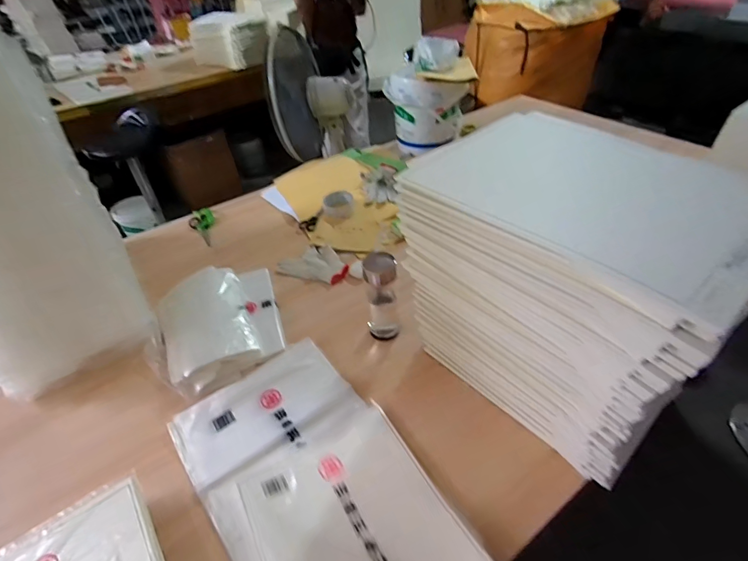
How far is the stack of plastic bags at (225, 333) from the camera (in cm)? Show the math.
Opposite edges: (152, 360), (273, 291)
True size ≈ 30.3 cm
Size in pixels = sqrt((273 - 152)^2 + (360 - 291)^2) = 139 px
Focal length ≈ 400 px
Distance from the camera = focal length * true size / size in pixels = 400 * 30.3 / 139 = 87.2 cm
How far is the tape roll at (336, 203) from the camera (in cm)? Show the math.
Opposite edges: (322, 205), (354, 205)
True size ≈ 9.2 cm
Size in pixels = 354 - 322 = 32 px
Distance from the camera = focal length * true size / size in pixels = 400 * 9.2 / 32 = 115.0 cm
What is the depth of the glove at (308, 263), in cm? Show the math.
Opposite edges: (278, 263), (347, 276)
True size ≈ 17.6 cm
Size in pixels = sqrt((347 - 278)^2 + (276 - 263)^2) = 70 px
Distance from the camera = focal length * true size / size in pixels = 400 * 17.6 / 70 = 100.6 cm
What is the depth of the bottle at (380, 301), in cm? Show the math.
Opposite edges: (378, 251), (382, 340)
True size ≈ 17.7 cm
Size in pixels = sqrt((382 - 378)^2 + (340 - 251)^2) = 89 px
Distance from the camera = focal length * true size / size in pixels = 400 * 17.7 / 89 = 79.6 cm
